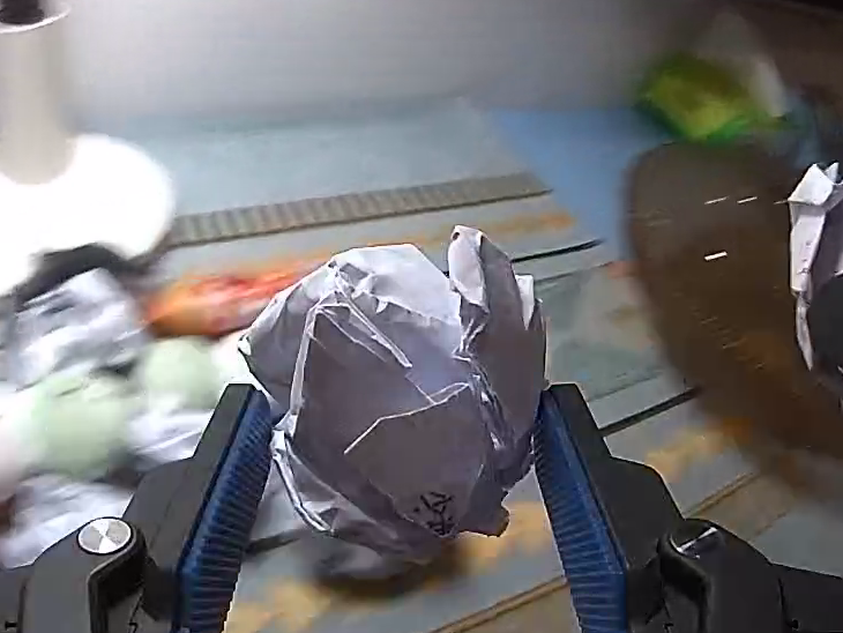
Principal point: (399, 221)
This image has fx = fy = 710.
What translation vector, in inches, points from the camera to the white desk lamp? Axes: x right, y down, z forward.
(-8.2, -0.7, 14.8)
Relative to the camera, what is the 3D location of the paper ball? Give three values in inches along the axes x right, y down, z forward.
(0.1, 1.0, 4.1)
